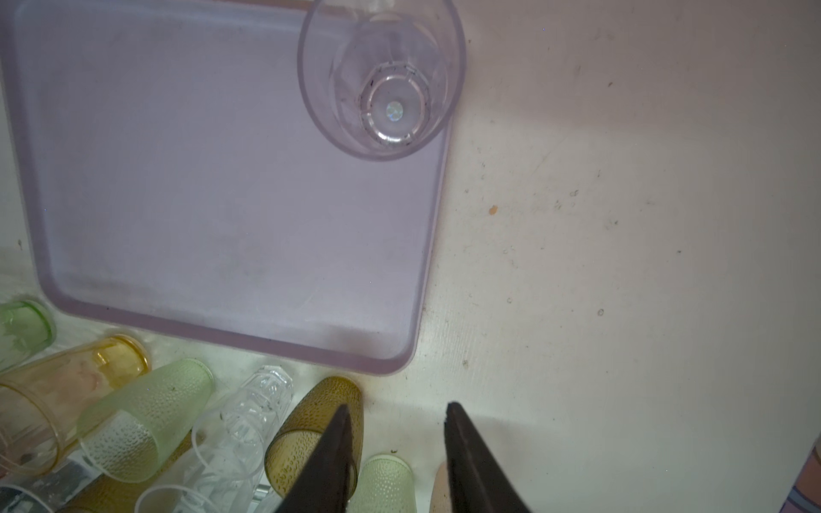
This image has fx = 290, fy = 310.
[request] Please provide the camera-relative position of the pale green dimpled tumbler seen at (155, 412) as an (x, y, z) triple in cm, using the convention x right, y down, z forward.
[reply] [-19.9, 12.0, 23.6]
